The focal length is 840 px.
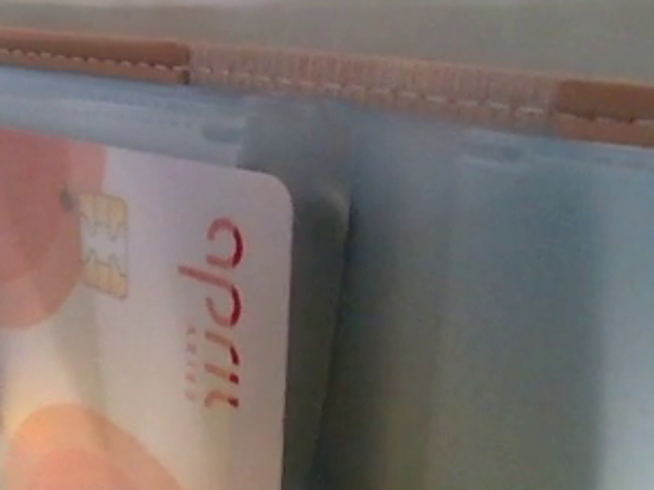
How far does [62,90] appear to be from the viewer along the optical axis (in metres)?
0.112

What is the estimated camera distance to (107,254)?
102 millimetres

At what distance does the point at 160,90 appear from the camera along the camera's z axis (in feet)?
0.343

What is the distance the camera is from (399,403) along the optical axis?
9.1 cm

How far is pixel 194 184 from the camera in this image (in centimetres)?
9.0

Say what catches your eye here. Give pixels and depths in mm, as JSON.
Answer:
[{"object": "credit card", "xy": [133, 335], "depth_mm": 100}]

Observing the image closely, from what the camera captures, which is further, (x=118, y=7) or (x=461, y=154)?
(x=118, y=7)

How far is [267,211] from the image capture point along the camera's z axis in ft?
0.279

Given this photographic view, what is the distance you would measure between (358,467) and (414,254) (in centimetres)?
2.5

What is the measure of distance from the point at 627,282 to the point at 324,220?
31 mm

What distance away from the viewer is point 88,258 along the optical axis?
0.344ft

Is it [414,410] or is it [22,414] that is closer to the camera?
[414,410]

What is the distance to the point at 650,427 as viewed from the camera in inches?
3.00

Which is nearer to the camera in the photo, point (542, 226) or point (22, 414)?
point (542, 226)

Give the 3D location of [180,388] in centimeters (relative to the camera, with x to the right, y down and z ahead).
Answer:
(-1.7, 1.7, 9.6)

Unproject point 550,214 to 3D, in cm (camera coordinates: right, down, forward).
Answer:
(2.0, -0.3, 8.0)

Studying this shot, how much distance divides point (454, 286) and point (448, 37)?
0.025 m
